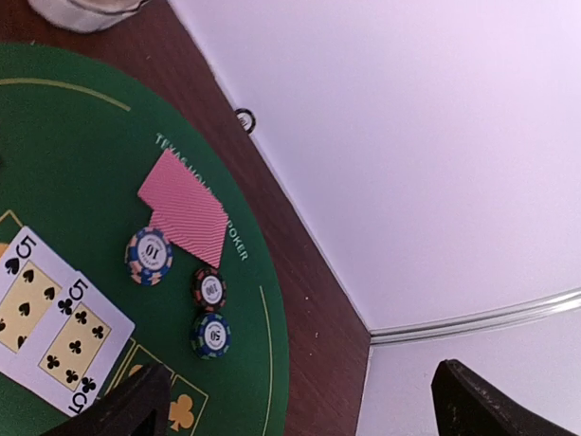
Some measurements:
1. Is the spot at column 163, row 227 in excess of 20 in from the lens? Reply YES or NO.
NO
2. Find the depth of the spot at column 408, row 27. Tell me briefly.
Around 12.6 in.
3. Along the viewing direction, how far away is the spot at column 359, row 326? Answer in a sentence.
The camera is 24.0 in from the spot at column 359, row 326.
4. Would you say the spot at column 81, row 85 or the spot at column 437, row 101 is farther from the camera? Answer in a sentence.
The spot at column 437, row 101 is the more distant one.
5. Report the depth value at the spot at column 460, row 179. Tell me briefly.
Around 16.8 in.
6. Estimate the distance from the camera to the spot at column 539, row 387. Answer in a sentence.
The camera is 16.1 in from the spot at column 539, row 387.
